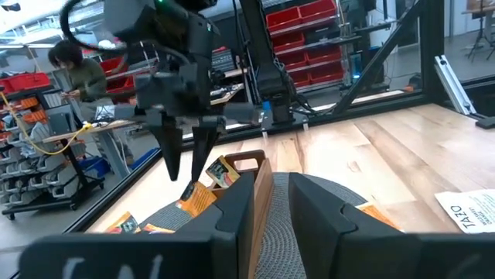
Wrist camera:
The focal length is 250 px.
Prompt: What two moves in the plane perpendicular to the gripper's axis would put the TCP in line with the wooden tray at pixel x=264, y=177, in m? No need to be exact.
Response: The gripper should go 0.01 m right and 0.12 m down.

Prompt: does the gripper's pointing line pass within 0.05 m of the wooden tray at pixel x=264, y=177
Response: No

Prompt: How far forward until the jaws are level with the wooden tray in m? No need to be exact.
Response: 0.23 m ahead.

